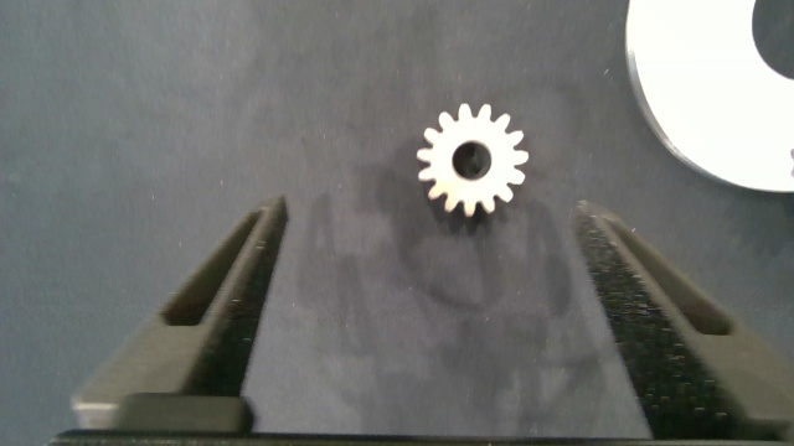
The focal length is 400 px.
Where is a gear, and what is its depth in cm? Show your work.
Location: (473, 156)
Edge pixels: (421, 160), (526, 160)
Apparent span = 526 - 421 = 105 px
Real span ≈ 4.3 cm
Distance from the camera = focal length · real span / apparent span = 400 · 4.3 / 105 = 16.4 cm
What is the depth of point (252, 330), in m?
0.097
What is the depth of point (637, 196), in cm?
17.7
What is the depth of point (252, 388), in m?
0.200
